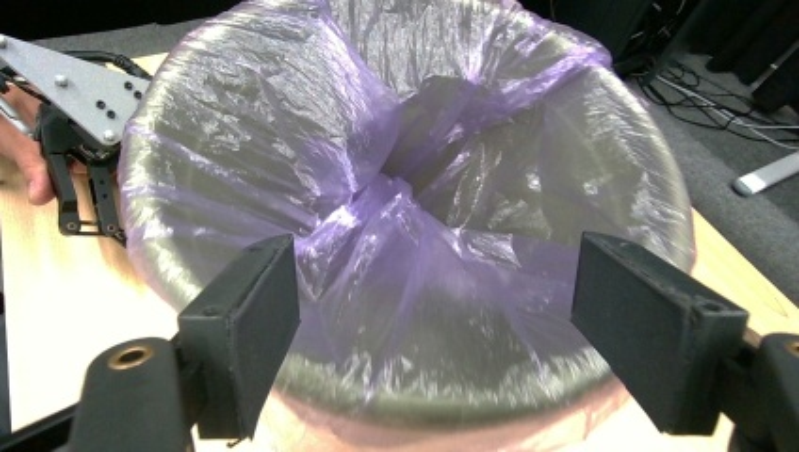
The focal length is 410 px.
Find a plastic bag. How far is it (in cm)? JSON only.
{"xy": [421, 132], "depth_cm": 23.7}
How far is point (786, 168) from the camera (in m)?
1.444
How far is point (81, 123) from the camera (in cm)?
24.4
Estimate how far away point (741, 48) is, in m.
1.694
